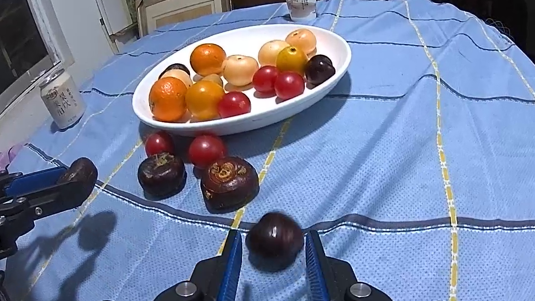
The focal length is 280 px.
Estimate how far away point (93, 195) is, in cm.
22.9
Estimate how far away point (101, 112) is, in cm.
36.2
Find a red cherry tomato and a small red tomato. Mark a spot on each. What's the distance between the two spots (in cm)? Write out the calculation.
Red cherry tomato: at (157, 143), depth ≈ 22.7 cm
Small red tomato: at (288, 83), depth ≈ 24.6 cm
Difference in the image plane ≈ 13.0 cm
Depth difference = 24.6 − 22.7 = 1.9 cm
Straight-line distance = √(difference in the image plane² + depth difference²) = √(13.0² + 1.9²) = 13.1 cm
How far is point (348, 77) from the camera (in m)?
0.298
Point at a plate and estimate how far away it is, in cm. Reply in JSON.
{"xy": [244, 40], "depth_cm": 38.1}
